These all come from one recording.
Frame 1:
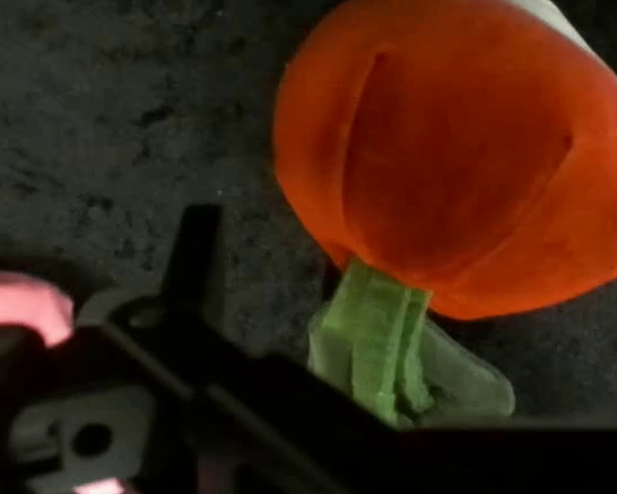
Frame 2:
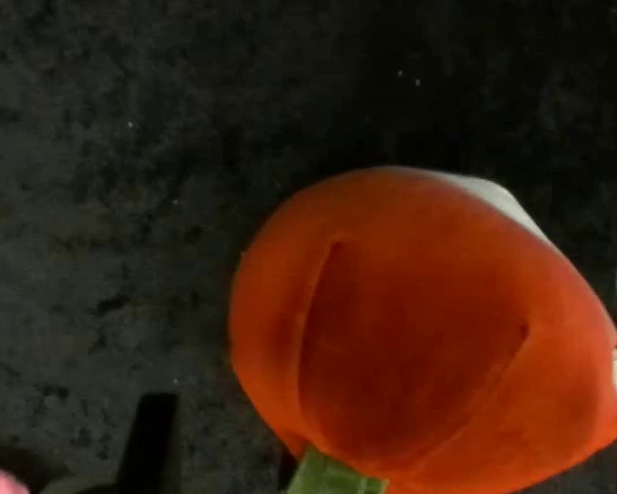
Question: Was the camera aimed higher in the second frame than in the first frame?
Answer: yes

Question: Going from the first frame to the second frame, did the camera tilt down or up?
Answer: up

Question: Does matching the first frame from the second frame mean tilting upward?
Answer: no

